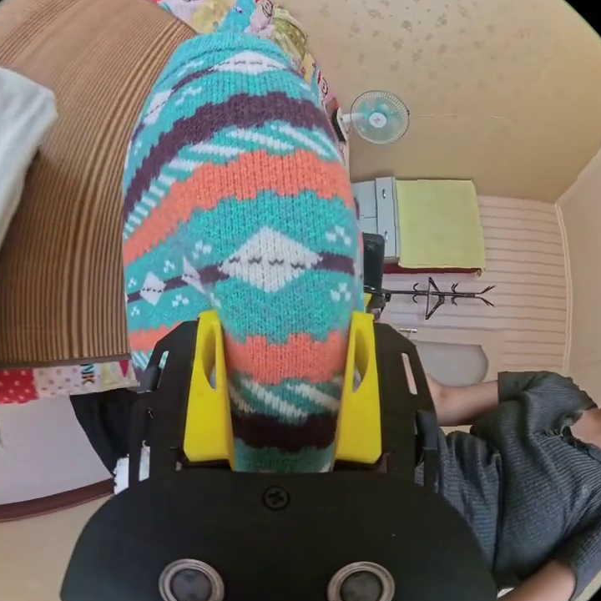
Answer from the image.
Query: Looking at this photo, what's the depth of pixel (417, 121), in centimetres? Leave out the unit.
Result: 140.1
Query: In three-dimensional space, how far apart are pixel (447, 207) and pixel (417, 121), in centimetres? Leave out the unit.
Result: 101.2
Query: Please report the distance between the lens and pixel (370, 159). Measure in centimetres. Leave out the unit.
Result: 201.2
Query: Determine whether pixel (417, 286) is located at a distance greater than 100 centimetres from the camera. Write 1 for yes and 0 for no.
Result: 1
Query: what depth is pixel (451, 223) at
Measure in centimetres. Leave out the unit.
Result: 208.0
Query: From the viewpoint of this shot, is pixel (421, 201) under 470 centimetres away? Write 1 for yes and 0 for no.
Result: 1
